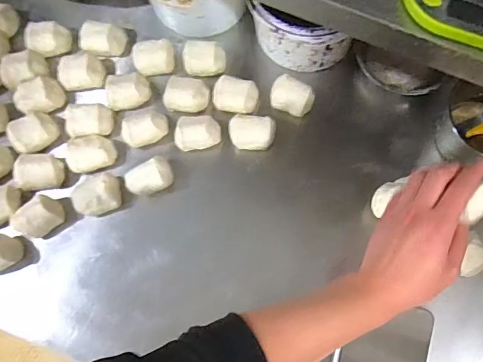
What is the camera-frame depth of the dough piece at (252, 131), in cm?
70.7
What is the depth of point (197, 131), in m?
0.66
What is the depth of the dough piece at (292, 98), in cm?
69.1
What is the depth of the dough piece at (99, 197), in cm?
65.7
